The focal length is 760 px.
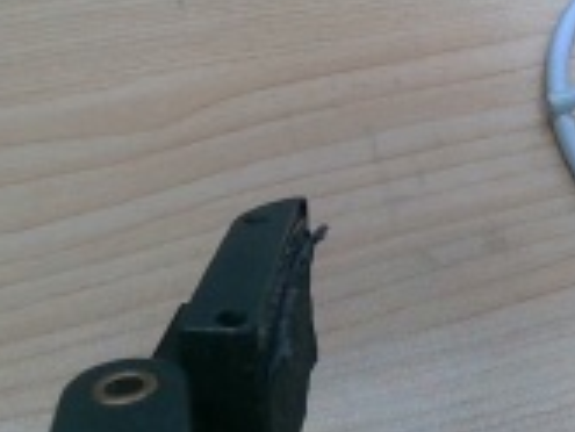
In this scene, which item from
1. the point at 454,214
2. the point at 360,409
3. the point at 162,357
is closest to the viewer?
the point at 162,357

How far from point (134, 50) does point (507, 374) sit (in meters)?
0.13

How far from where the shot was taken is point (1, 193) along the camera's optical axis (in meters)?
0.19

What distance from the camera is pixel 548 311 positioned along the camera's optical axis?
0.520 feet

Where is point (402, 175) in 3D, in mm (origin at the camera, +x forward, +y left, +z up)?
(181, -28, 10)

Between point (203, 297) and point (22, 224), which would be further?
point (22, 224)

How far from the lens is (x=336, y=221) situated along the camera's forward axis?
0.18m

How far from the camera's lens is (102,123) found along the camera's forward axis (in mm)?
198

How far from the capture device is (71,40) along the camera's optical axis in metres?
0.21

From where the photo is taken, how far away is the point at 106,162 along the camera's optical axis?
0.19 meters

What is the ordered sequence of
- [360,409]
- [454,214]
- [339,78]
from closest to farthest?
1. [360,409]
2. [454,214]
3. [339,78]

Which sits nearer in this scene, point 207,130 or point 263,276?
point 263,276

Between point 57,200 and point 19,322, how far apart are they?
3.2 cm

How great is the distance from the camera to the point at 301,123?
0.19 m

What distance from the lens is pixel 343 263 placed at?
0.556 ft

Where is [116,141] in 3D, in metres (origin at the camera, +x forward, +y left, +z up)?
(0.194, 0.042, 0.019)

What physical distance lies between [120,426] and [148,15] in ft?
0.56

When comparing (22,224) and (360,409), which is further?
(22,224)

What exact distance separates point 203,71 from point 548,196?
0.313 feet

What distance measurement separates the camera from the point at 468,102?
0.19m

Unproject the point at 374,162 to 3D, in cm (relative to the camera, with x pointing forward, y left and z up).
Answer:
(18.4, -2.2, 1.3)

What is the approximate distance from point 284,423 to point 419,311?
8.5cm
